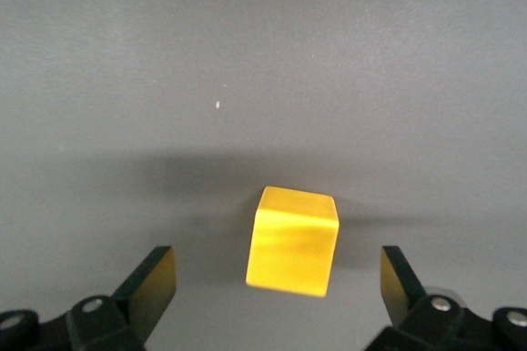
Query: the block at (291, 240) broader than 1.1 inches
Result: yes
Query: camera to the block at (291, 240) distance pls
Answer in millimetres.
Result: 202 millimetres
